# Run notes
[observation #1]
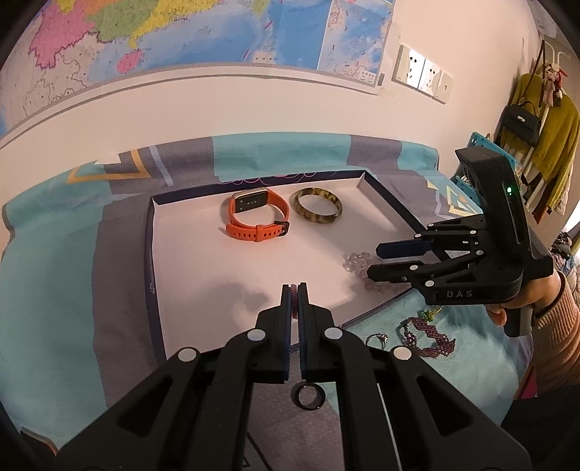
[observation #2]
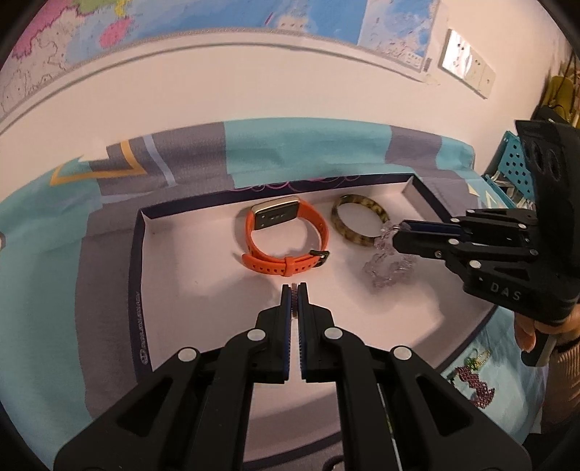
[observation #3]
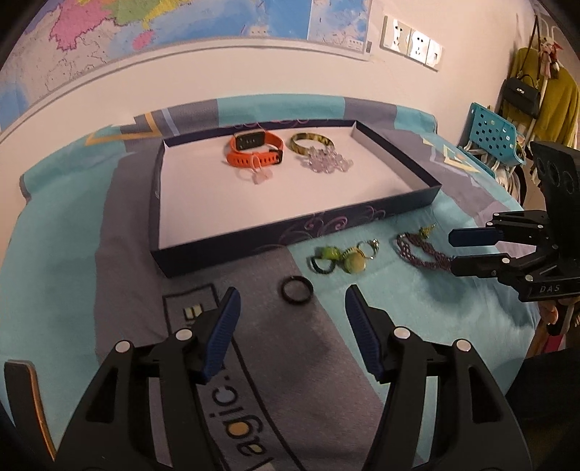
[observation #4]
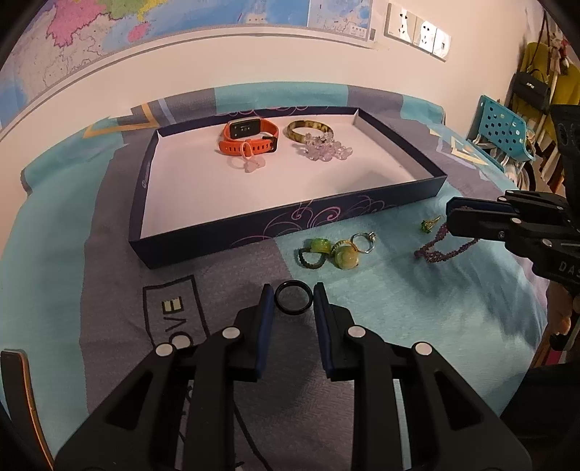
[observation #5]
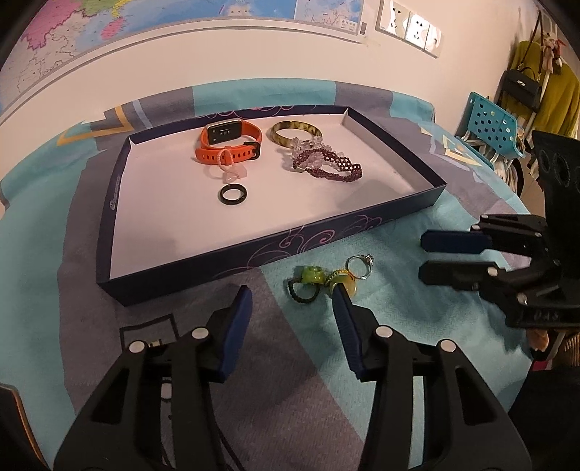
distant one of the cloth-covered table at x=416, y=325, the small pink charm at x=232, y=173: The small pink charm
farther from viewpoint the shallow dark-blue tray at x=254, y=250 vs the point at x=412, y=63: The point at x=412, y=63
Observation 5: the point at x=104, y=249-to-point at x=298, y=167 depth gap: 10 cm
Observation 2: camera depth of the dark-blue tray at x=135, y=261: 12 cm
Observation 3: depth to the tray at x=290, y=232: 16 cm
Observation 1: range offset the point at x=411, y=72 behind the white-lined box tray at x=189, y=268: 15 cm
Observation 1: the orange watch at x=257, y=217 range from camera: 25 cm
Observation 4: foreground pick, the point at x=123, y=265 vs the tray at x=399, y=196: The point at x=123, y=265
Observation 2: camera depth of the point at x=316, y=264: 17 cm
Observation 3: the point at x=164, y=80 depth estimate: 25 cm
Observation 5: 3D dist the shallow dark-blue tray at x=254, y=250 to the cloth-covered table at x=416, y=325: 12 cm
